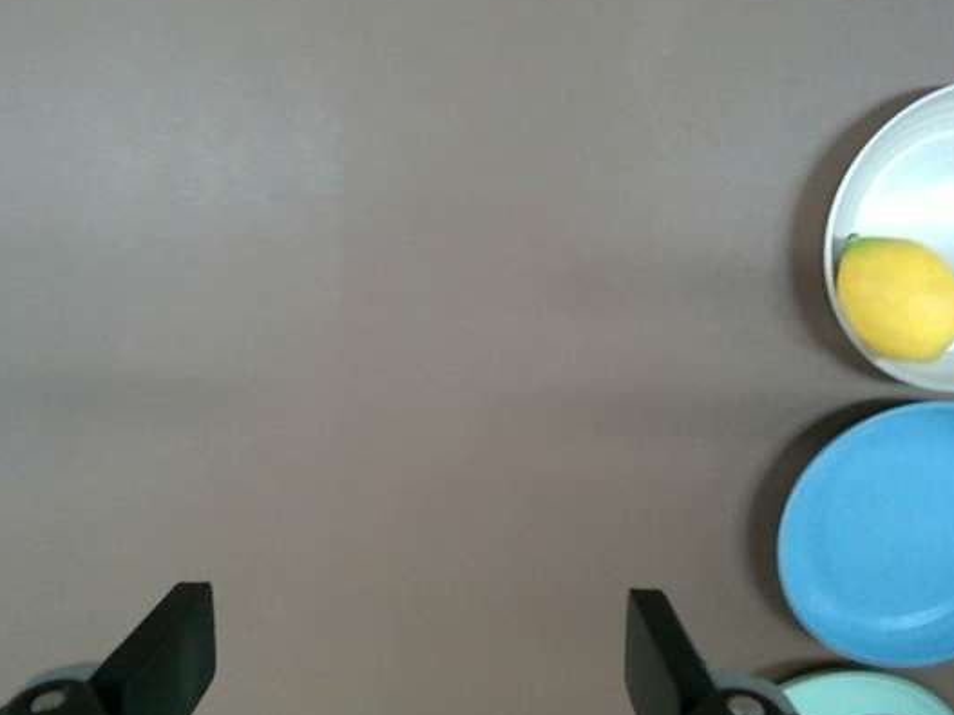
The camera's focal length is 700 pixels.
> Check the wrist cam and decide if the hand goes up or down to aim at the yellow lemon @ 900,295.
up
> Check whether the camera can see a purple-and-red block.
No
